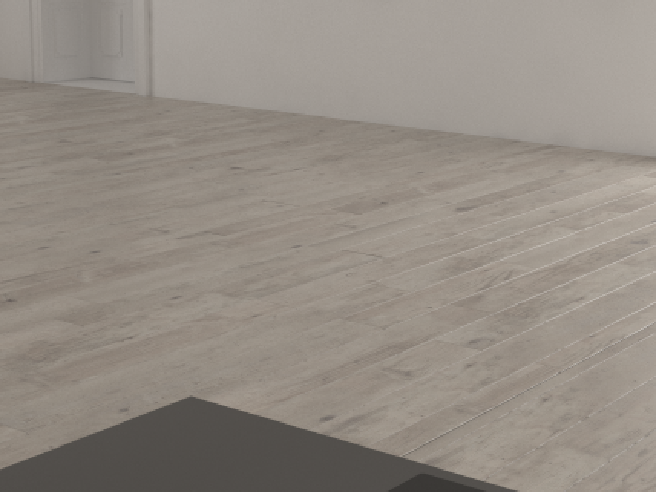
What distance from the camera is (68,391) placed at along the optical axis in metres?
4.51

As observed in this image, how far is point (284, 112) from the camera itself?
10.8 metres

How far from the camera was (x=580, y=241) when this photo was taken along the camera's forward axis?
6.51 meters

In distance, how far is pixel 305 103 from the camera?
10650 millimetres

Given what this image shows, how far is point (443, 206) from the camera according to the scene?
7310 millimetres

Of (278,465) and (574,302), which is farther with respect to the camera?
(574,302)

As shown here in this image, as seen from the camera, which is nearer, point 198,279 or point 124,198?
point 198,279

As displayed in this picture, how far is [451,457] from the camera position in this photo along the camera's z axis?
3.94 m

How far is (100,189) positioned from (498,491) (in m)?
6.40

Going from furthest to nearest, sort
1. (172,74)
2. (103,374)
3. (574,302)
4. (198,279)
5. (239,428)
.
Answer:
(172,74) → (198,279) → (574,302) → (103,374) → (239,428)

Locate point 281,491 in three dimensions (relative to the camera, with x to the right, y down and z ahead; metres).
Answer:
(-0.05, 0.27, 1.56)

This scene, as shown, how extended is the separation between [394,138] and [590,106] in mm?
1408

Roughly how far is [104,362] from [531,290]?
1847 millimetres

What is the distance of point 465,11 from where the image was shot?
9555 millimetres

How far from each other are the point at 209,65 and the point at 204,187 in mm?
3646

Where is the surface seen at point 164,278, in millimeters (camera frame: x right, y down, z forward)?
(-691, 132, 5876)

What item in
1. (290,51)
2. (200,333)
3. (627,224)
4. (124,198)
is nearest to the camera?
(200,333)

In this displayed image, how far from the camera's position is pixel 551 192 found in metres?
7.68

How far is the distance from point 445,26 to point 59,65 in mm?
4493

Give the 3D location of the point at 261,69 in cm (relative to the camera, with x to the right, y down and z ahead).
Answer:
(-53, -142, 1089)

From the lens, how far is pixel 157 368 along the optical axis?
4.72m

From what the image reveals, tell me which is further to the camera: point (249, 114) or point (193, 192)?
point (249, 114)

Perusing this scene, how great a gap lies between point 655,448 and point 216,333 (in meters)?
1.79
